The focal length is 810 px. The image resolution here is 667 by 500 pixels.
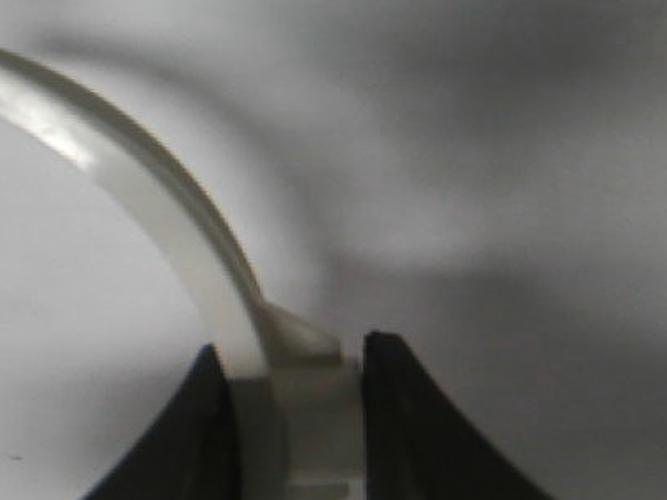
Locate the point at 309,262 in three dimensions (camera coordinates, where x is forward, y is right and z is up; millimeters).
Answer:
(155, -5, -2)

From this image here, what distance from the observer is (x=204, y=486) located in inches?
3.27

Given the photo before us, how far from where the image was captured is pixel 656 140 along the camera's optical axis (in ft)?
0.490

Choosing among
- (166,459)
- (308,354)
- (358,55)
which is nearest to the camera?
(166,459)

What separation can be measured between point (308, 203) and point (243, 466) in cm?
7.6

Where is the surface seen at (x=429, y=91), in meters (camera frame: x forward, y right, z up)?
(0.148, 0.018, 0.029)

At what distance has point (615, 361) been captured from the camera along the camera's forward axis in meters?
0.157

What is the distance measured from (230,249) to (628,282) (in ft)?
0.277

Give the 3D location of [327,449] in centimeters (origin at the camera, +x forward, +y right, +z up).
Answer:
(10.5, -0.1, -2.5)

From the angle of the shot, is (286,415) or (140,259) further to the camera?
(140,259)

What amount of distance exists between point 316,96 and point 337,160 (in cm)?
1.3

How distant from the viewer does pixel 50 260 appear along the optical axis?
155 millimetres

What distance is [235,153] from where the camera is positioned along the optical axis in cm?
15.1

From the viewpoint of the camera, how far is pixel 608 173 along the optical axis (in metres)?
0.151

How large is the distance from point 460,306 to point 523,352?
0.015m

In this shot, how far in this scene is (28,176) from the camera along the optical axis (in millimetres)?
152

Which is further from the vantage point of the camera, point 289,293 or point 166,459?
point 289,293

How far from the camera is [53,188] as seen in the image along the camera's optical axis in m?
0.152

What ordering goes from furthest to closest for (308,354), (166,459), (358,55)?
(358,55), (308,354), (166,459)

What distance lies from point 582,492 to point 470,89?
0.262 ft

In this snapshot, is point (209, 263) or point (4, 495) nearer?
point (209, 263)

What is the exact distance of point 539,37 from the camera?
14.6cm

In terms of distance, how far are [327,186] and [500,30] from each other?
0.139ft
